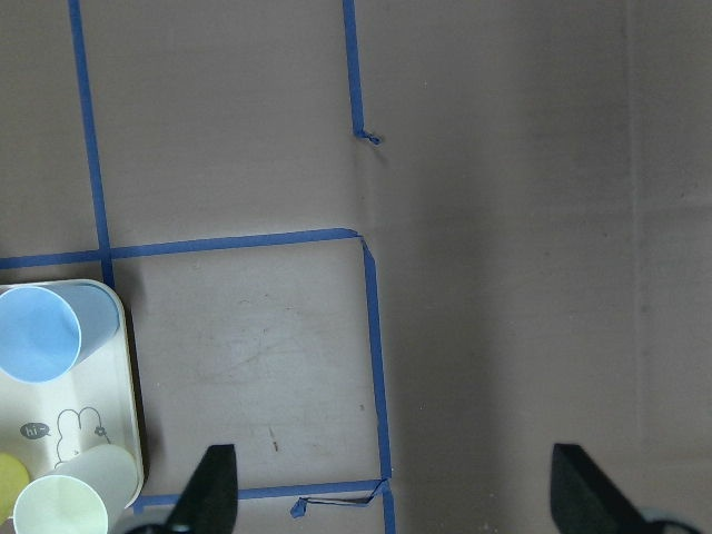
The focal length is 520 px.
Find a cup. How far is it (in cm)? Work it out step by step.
Location: (52, 325)
Edges: (55, 284), (61, 375)
Apparent size = √((61 − 55)² + (375 − 284)²) = 91 px
Actual size ≈ 7.5 cm
Depth = focal length × actual size ÷ apparent size = 520 × 7.5 ÷ 91 = 42.9 cm
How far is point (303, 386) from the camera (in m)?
0.481
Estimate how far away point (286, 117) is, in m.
0.458
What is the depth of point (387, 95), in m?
0.455
